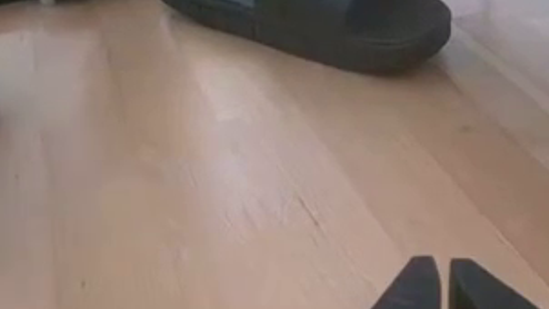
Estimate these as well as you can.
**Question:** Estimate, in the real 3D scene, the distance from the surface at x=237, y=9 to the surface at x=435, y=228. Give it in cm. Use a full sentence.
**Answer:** The real-world distance between the surface at x=237, y=9 and the surface at x=435, y=228 is approximately 23.3 cm.

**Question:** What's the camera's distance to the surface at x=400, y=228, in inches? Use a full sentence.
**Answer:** The estimated depth of the surface at x=400, y=228 from the camera is 10.6 in.

